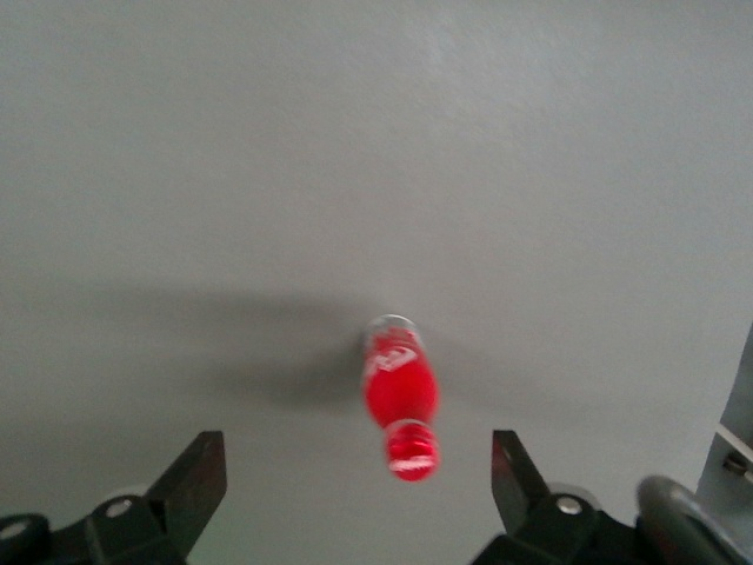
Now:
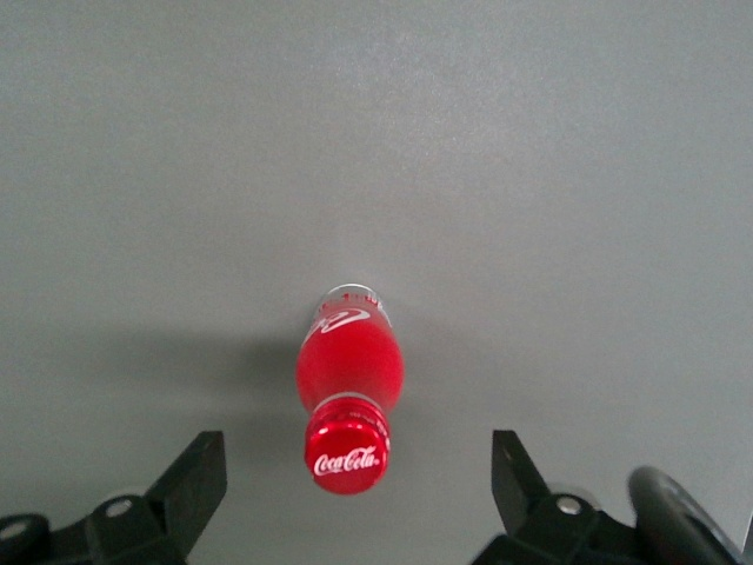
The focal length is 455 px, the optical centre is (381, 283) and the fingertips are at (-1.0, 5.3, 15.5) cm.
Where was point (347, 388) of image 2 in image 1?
[408, 416]
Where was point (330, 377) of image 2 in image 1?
[394, 407]
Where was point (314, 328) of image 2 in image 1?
[377, 364]
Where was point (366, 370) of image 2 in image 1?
[419, 401]
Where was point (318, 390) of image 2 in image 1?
[386, 414]
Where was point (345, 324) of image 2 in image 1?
[402, 365]
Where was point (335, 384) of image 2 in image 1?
[399, 412]
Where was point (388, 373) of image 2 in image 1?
[432, 401]
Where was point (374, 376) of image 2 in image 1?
[424, 405]
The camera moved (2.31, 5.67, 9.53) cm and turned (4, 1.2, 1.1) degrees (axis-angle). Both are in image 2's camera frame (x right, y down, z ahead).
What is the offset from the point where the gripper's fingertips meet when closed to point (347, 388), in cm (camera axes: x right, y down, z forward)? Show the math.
Match in image 1: (408, 416)
Lens distortion: small
Without the rotation = (408, 416) rotated by (-4, -1.2, -1.1) degrees = (402, 451)
Shift in y = 451 - 388 = 63 px
Pixels from centre = 451 - 283 = 168 px
Depth = (focal length * move down - pixels from centre * move ahead) / shift = (455 * 5.67 - 168 * 9.53) / 63 = (2579.85 - 1601.04) / 63 = 978.81 / 63 = 15.5 cm
Right of the camera = (x - centre x) * depth / focal length = (347 - 381) * 15.5 / 455 = -1.2 cm
Down from the camera = (y - centre y) * depth / focal length = (388 - 283) * 15.5 / 455 = 3.6 cm
From the fingertips = (right, down, depth) - fingertips = (-1.2, 3.6, 15.5) - (-1.0, 5.3, 15.5) = (-0.2, -1.7, 0.0) cm
Would closing now pinch that exact spot? maybe
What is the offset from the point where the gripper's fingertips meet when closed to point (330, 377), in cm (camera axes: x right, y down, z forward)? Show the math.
Match in image 1: (394, 407)
Lens distortion: small
Without the rotation = (394, 407) rotated by (-4, -1.2, -1.1) degrees = (387, 442)
Shift in y = 442 - 377 = 65 px
Pixels from centre = 442 - 283 = 159 px
Depth = (focal length * move down - pixels from centre * move ahead) / shift = (455 * 5.67 - 159 * 9.53) / 65 = (2579.85 - 1515.27) / 65 = 1064.58 / 65 = 16.4 cm
Right of the camera = (x - centre x) * depth / focal length = (330 - 381) * 16.4 / 455 = -1.8 cm
Down from the camera = (y - centre y) * depth / focal length = (377 - 283) * 16.4 / 455 = 3.4 cm
From the fingertips = (right, down, depth) - fingertips = (-1.8, 3.4, 16.4) - (-1.0, 5.3, 15.5) = (-0.8, -1.9, 0.9) cm
Would closing now pinch that exact spot? no
